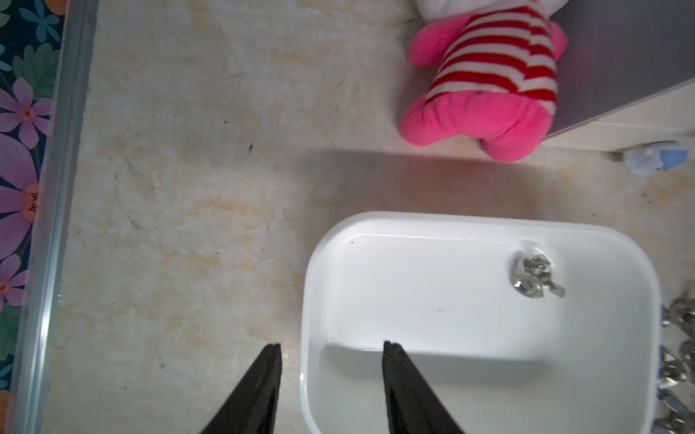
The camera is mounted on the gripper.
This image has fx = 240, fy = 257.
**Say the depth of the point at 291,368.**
7.8 centimeters.

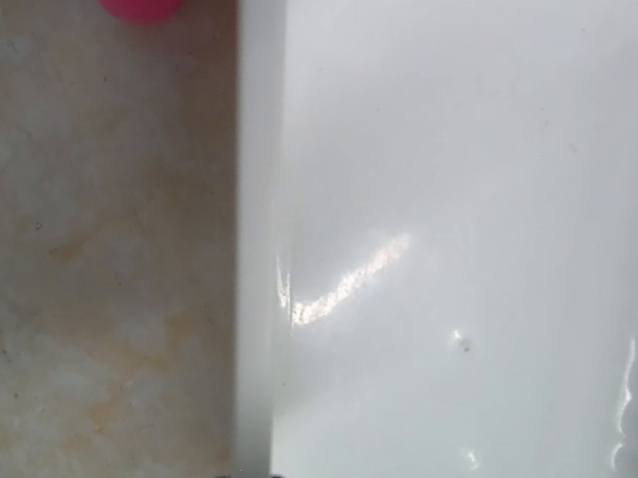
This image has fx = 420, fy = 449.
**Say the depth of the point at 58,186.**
17.3 centimeters.

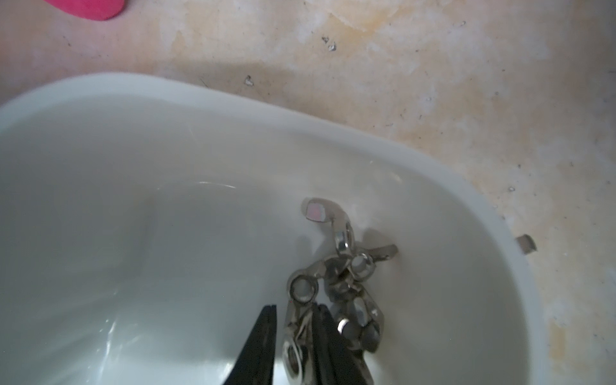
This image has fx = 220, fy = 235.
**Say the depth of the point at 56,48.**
12.2 centimeters.

